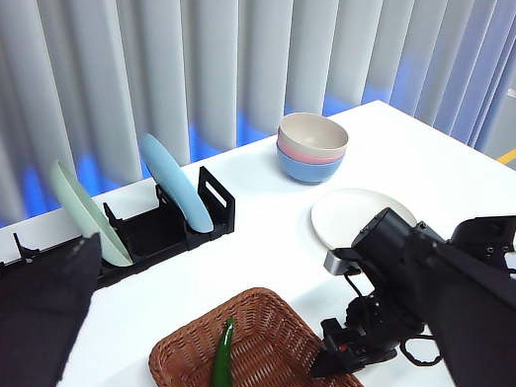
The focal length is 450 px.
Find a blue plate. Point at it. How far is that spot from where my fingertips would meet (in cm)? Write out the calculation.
Where the fingertips would meet: pixel (254, 246), depth: about 13.3 cm
Blue plate: pixel (166, 174), depth: about 70.6 cm
Forward = object depth - fingertip depth = 70.6 - 13.3 = 57.3 cm
Right of the fingertips: about -13.9 cm
Down from the fingertips: about 0.2 cm
Straight-line distance = sqrt(forward^2 + right^2 + down^2) = sqrt(57.3^2 + (-13.9)^2 + 0.2^2) = 59.0 cm
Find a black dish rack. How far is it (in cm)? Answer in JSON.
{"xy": [153, 236], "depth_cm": 79.6}
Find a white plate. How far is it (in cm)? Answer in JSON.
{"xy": [342, 213], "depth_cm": 90.3}
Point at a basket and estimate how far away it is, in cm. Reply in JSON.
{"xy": [274, 345], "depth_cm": 64.1}
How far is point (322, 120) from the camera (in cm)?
101.6
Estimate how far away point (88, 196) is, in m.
0.71
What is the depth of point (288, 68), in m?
1.10
